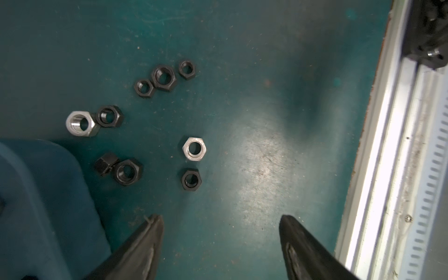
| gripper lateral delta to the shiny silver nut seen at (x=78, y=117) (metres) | 0.140 left |
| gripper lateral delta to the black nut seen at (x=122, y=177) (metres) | 0.100 left |
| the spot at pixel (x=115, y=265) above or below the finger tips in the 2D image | below |
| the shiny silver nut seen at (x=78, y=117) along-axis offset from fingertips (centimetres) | 8.2 |
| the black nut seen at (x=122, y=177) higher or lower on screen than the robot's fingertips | higher |
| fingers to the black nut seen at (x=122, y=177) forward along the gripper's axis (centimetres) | 6.1 |
